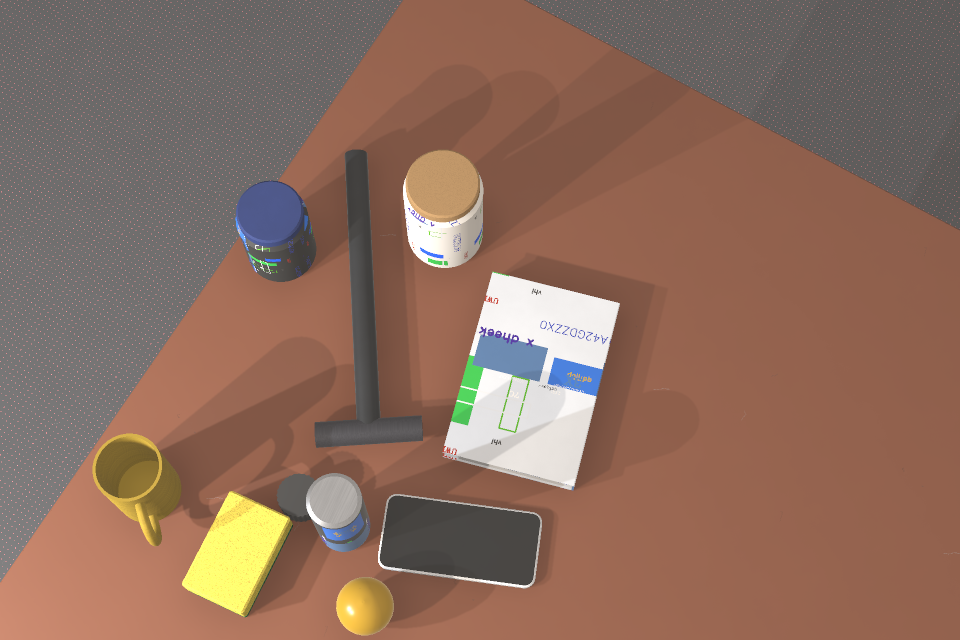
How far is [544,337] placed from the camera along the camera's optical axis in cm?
166.1

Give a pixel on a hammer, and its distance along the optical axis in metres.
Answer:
[364, 330], 1.659 metres

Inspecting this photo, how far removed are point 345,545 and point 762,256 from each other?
544 millimetres

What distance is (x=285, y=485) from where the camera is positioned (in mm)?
1605

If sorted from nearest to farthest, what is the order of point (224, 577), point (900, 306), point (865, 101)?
point (224, 577)
point (900, 306)
point (865, 101)

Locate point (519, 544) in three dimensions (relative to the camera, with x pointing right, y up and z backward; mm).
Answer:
(40, -227, -1606)

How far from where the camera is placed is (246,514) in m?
1.59

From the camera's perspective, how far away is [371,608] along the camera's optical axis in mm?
1539

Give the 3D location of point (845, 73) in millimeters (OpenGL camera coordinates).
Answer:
(630, 425, -2738)

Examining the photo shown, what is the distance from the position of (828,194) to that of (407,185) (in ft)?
1.57

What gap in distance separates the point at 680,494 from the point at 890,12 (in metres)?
1.44

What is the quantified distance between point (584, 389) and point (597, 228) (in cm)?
19.0

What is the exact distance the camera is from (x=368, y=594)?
1.54 m

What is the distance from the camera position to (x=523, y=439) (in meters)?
1.63

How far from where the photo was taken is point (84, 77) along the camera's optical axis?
273.1cm

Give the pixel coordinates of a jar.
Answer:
(275, 231)

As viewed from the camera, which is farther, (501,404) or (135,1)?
(135,1)

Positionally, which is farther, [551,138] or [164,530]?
[551,138]

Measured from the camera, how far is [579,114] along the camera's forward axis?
1765 millimetres
